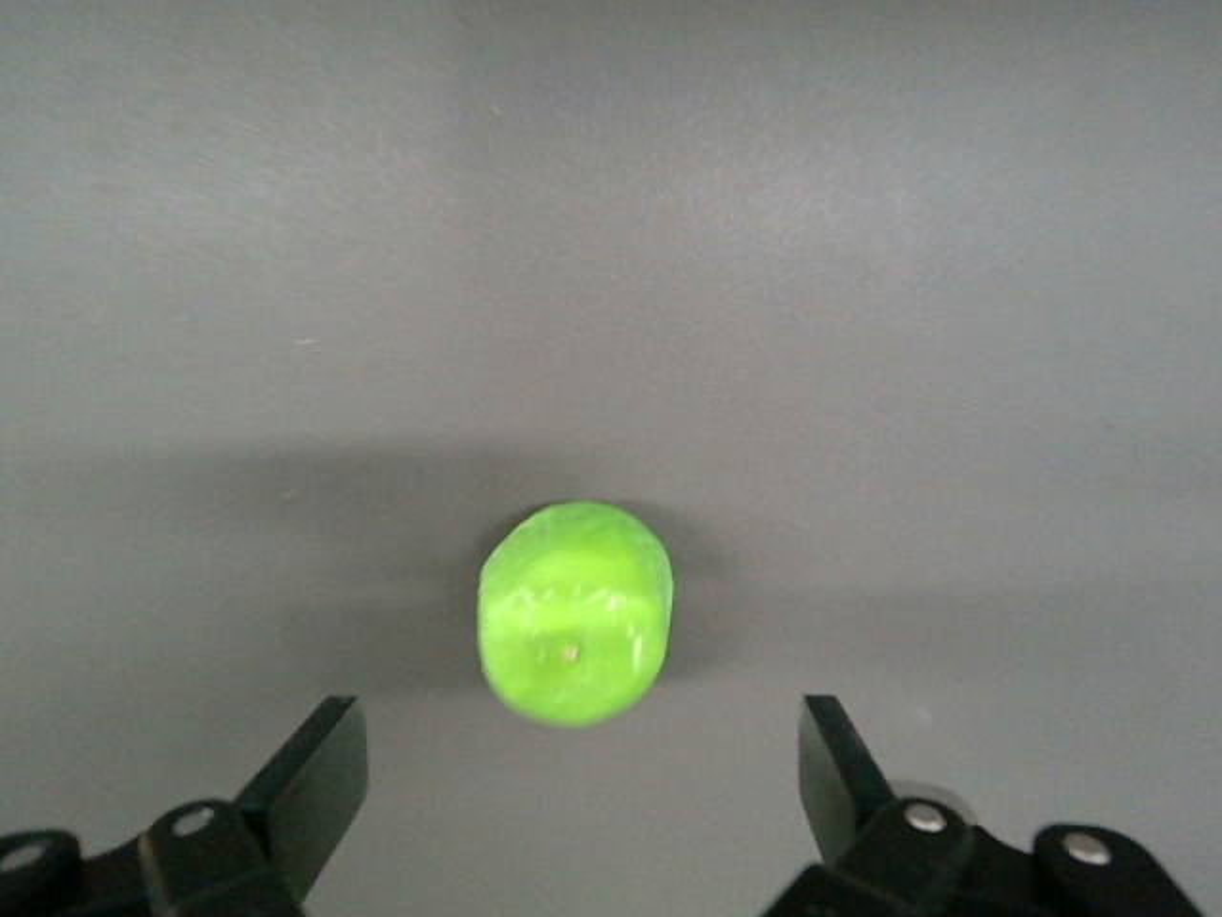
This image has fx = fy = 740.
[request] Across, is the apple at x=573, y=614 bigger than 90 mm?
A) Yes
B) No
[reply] B
